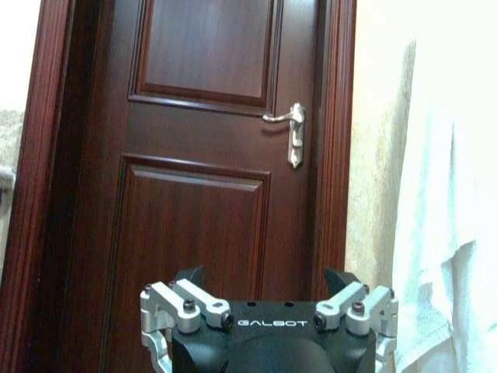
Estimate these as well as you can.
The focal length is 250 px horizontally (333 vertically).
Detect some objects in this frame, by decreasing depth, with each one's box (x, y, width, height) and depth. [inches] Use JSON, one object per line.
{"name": "brown wooden door", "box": [58, 0, 259, 372], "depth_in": 29.0}
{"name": "white towel", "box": [393, 5, 104, 367], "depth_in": 24.6}

